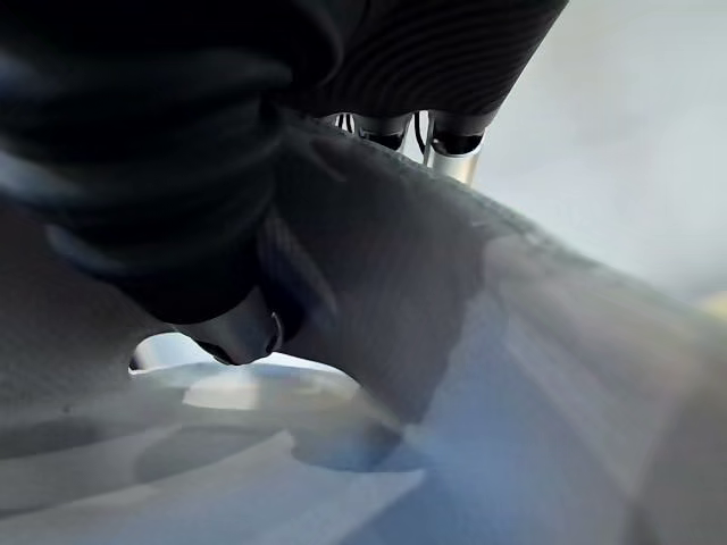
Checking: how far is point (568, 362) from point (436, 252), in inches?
1.4
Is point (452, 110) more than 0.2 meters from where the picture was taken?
No
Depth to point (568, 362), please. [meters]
0.074
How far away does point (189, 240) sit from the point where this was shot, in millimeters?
61
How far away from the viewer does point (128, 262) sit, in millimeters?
61
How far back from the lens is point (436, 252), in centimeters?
8.5
